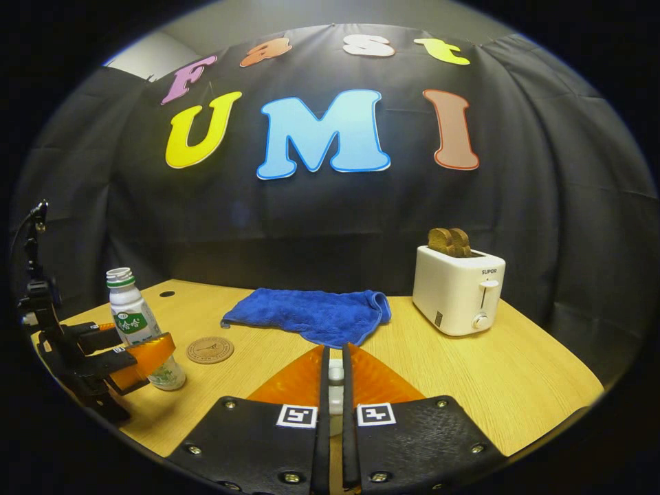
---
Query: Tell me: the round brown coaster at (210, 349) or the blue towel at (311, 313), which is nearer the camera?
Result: round brown coaster
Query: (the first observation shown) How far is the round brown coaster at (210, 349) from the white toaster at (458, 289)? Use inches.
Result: 17.5
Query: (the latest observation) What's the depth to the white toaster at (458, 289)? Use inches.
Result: 12.5
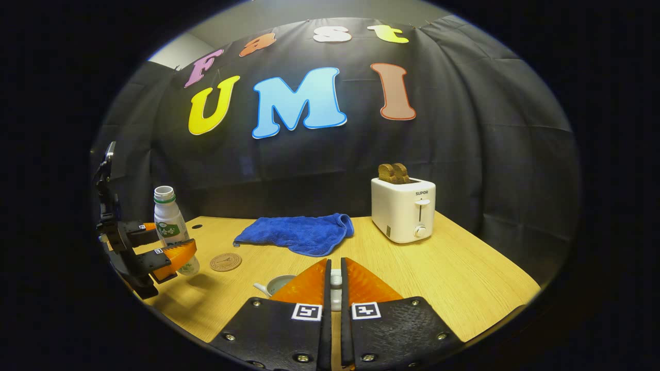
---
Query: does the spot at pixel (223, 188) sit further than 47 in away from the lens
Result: No.
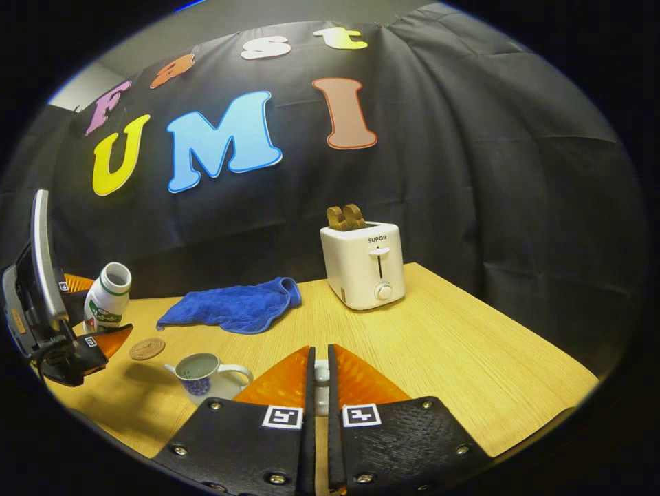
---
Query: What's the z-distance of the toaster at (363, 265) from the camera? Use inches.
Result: 14.7
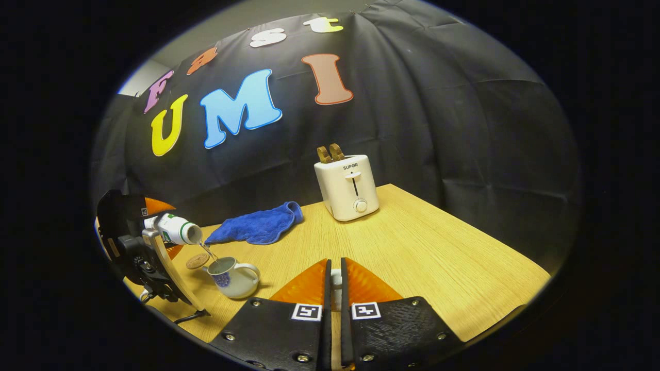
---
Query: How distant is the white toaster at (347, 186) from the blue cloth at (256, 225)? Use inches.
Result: 12.0
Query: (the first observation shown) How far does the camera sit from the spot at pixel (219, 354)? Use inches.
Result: 11.4
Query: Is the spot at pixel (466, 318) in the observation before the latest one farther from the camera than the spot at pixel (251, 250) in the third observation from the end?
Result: No.
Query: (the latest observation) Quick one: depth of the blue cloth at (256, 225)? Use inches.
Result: 18.0
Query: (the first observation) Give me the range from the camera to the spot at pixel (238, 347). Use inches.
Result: 13.0
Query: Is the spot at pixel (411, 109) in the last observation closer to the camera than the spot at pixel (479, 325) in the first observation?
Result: No.
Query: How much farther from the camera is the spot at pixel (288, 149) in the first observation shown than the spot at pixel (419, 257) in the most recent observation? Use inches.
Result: 14.5
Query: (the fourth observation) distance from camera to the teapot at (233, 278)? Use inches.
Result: 6.7
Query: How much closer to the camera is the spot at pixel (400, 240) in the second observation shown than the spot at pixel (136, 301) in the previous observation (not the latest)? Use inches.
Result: 8.5
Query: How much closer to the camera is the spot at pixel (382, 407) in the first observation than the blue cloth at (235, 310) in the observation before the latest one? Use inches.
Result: 14.3
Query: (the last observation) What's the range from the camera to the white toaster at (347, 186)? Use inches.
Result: 14.8
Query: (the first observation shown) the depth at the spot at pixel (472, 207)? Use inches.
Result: 21.2
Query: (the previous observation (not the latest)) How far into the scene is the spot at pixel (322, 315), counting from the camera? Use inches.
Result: 16.1
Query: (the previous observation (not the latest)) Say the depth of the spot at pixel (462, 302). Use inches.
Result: 13.3
